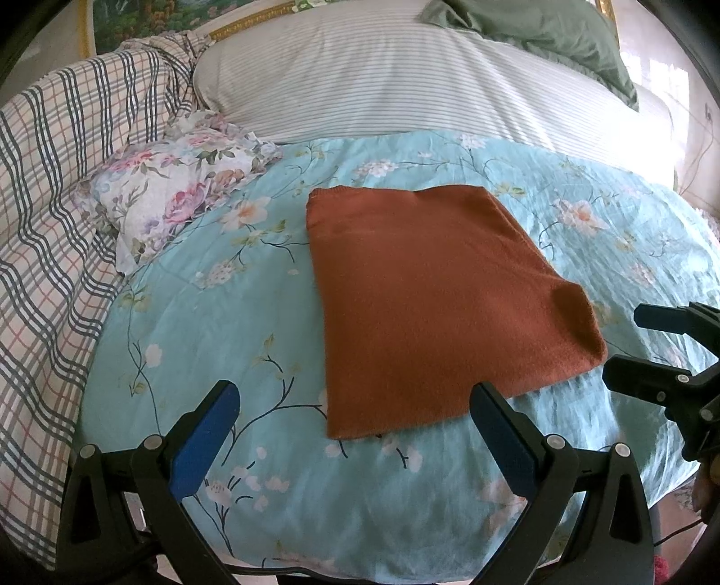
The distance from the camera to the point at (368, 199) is 341 mm.
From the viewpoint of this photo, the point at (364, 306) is 213 mm away.
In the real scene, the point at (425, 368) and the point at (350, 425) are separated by 62 mm, point to point.
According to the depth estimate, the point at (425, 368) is 178 mm from the camera.
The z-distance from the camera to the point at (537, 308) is 197 mm.
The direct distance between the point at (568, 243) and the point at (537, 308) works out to 199 mm.
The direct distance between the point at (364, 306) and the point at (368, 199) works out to 186 mm.
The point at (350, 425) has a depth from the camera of 169 mm.
